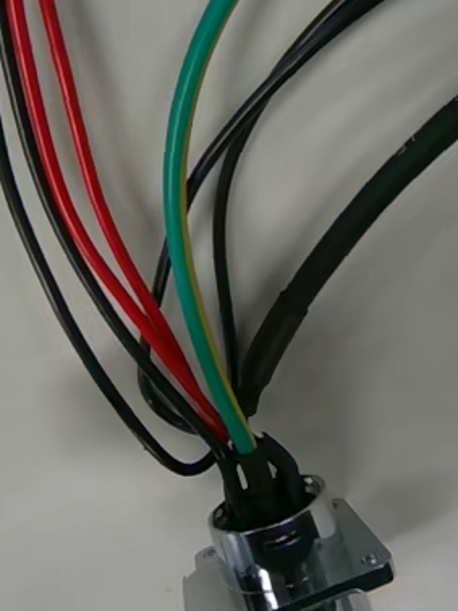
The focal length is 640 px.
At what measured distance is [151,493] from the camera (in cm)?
13.4

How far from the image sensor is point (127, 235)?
4.29 inches

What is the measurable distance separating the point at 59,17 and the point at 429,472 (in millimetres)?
103

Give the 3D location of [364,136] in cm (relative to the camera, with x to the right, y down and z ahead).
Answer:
(2.1, -2.6, 9.5)

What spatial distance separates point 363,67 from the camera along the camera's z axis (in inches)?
3.56

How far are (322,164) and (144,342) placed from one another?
0.141 ft

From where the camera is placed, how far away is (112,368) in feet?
0.397

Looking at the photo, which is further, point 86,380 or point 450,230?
point 86,380

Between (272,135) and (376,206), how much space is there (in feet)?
0.064

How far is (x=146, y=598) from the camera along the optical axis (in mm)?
149

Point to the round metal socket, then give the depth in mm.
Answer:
(288, 605), 105 mm

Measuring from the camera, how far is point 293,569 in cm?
10.6

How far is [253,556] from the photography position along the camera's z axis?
10.7cm

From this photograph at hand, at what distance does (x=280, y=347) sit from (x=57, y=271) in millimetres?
41

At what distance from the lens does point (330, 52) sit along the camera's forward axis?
0.091 m

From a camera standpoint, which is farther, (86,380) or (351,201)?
(86,380)

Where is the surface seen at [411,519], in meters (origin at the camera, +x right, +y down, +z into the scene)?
(0.037, 0.043, 0.128)
